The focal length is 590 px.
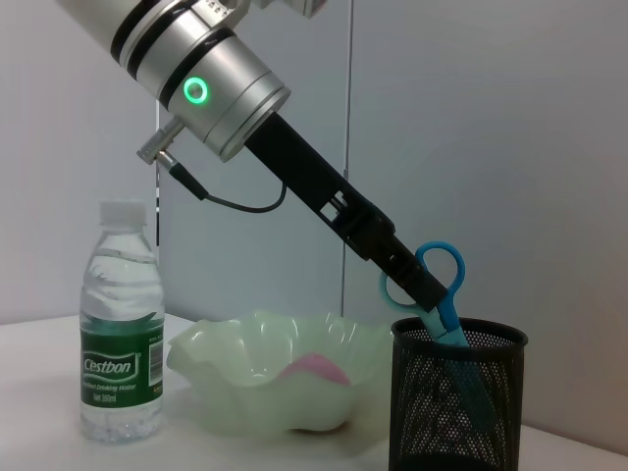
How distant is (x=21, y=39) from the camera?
77.8cm

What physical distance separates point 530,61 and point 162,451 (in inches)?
16.05

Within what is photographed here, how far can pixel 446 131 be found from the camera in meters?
0.54

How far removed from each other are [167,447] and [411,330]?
19.8cm

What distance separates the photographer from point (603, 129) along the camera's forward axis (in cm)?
44.0

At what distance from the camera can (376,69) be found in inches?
23.28

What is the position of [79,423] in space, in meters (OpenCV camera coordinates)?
(-0.190, 0.147, 0.473)

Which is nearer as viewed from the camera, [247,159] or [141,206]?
[141,206]

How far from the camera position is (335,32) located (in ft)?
2.07

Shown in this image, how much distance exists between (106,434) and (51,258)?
460 mm

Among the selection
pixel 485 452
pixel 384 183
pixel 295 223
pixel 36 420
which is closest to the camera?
pixel 485 452

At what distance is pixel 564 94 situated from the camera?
459mm

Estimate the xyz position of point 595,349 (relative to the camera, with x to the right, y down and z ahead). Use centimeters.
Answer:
(20.8, 8.5, 45.5)

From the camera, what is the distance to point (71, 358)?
0.65 meters

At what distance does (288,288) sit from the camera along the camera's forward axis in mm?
705

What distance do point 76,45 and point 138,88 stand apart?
10.2 centimetres

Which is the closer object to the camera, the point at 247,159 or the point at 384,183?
the point at 384,183

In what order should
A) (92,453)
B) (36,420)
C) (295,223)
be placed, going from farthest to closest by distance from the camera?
(295,223) > (36,420) > (92,453)

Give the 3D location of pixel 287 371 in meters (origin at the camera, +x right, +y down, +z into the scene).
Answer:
(-0.027, 0.108, 0.479)

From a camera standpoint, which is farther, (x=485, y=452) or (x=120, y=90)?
(x=120, y=90)

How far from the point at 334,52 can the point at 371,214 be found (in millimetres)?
358

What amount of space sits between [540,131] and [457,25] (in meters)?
0.12

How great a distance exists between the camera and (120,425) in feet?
1.43
